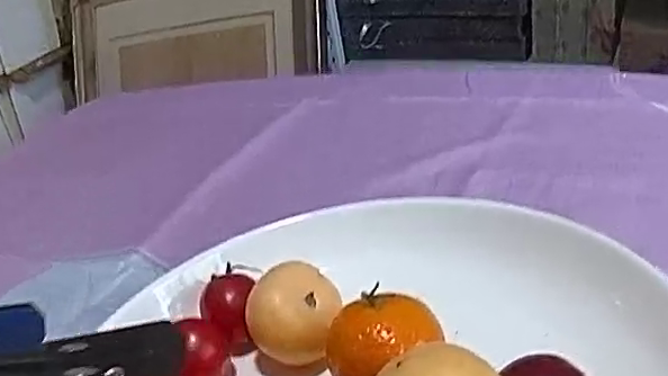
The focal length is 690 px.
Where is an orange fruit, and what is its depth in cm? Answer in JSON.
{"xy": [375, 329], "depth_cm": 25.6}
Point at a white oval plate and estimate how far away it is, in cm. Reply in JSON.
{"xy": [512, 278], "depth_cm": 31.6}
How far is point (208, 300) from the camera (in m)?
0.303
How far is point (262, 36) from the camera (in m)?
1.285
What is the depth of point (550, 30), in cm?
125.4
